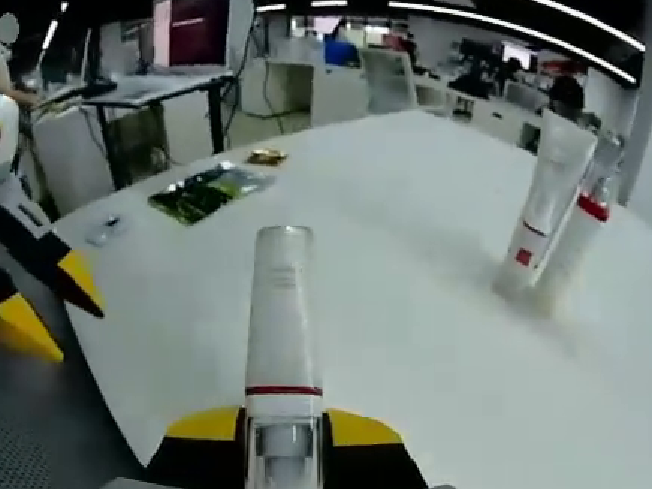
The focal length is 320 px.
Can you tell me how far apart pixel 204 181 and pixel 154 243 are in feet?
0.488

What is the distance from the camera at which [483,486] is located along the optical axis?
0.144 meters

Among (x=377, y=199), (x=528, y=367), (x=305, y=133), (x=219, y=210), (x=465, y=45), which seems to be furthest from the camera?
(x=465, y=45)

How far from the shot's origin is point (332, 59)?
2.583m

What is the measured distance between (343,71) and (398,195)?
7.854ft

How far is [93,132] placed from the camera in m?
1.220

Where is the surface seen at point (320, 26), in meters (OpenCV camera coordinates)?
(0.037, -3.888, 4.660)

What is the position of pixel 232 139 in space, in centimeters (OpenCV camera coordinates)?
(-84.6, -99.1, 275.1)

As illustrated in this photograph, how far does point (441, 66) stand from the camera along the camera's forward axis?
451.8cm

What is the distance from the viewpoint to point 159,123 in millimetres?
1659

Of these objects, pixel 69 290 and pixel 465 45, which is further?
pixel 465 45

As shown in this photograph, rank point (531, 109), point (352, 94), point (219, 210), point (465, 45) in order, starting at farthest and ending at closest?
point (465, 45)
point (531, 109)
point (352, 94)
point (219, 210)

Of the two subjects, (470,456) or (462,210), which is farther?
(462,210)

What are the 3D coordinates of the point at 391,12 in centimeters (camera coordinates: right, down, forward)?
(130.9, -417.4, 450.7)

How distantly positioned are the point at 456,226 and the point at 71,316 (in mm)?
457

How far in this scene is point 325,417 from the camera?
10.0 centimetres

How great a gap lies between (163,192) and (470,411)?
44.3 cm

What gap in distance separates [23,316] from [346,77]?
273.9cm

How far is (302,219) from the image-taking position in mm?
374

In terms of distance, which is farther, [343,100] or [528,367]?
[343,100]

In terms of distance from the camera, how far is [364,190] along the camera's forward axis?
0.455 m

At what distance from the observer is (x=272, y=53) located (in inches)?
116.54

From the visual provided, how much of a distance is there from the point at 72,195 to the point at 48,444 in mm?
1672
